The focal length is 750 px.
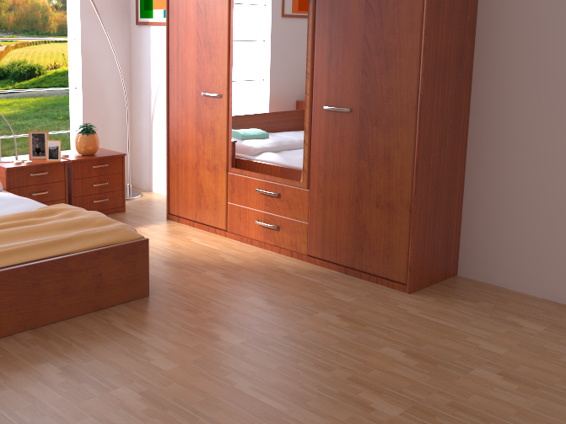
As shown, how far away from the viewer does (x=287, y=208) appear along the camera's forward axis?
439 cm

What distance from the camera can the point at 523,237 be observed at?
153 inches

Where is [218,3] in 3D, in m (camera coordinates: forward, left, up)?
(4.52, 0.39, 1.28)

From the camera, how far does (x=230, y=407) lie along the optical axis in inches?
105

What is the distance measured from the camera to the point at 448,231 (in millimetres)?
4045

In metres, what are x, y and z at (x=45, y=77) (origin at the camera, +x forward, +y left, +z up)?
(7.33, 2.37, 1.34)

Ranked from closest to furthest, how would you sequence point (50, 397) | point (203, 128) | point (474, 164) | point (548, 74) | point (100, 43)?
1. point (50, 397)
2. point (548, 74)
3. point (474, 164)
4. point (203, 128)
5. point (100, 43)

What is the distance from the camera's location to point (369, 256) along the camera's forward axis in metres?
4.02

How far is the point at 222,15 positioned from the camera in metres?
4.51

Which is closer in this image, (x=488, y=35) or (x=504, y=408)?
(x=504, y=408)

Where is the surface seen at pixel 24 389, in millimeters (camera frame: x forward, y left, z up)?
(2747, 947, -649)

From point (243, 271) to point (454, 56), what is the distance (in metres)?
1.60

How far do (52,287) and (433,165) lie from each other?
195 centimetres

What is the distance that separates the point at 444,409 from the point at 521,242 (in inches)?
57.6

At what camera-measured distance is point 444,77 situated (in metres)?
3.75

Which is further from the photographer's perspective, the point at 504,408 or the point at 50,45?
the point at 50,45

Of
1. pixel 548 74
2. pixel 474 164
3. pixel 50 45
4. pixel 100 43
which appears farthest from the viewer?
pixel 50 45

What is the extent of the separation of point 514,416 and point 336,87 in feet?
6.47

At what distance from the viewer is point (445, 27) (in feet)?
12.1

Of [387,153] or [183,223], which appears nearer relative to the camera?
[387,153]

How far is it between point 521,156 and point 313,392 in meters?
1.78

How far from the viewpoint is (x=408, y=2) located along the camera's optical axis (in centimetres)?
360

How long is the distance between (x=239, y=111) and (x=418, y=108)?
1.28 meters
